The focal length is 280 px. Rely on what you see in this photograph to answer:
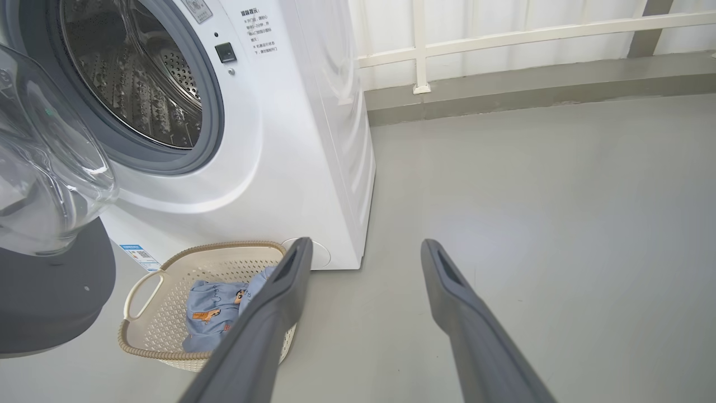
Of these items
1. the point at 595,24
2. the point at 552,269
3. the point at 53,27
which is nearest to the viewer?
the point at 53,27

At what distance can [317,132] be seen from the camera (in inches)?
15.02

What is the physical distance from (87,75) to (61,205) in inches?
12.21

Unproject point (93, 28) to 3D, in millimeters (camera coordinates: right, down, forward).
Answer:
(-479, -312, 474)

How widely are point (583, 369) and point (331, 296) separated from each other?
42.1 centimetres

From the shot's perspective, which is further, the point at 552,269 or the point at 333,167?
the point at 552,269

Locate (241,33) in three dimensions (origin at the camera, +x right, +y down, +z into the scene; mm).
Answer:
(-132, -189, 309)

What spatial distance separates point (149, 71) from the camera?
596 millimetres

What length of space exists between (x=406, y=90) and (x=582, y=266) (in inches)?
35.93

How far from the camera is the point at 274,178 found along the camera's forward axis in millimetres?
440

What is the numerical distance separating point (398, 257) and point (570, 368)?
1.083ft

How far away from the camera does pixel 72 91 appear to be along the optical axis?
0.43m

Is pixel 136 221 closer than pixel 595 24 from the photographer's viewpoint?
Yes

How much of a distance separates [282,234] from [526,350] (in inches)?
17.63

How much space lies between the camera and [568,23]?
93.6 centimetres

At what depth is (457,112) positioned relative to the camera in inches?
41.80

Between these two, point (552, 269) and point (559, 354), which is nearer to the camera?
point (559, 354)

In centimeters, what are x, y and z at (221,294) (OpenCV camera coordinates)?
(-25.6, 17.7, 51.8)

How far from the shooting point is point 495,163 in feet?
2.62

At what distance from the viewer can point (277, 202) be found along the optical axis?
0.47 m

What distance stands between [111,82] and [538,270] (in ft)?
2.91

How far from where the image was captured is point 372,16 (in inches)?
39.48

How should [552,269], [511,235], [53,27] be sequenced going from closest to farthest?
1. [53,27]
2. [552,269]
3. [511,235]
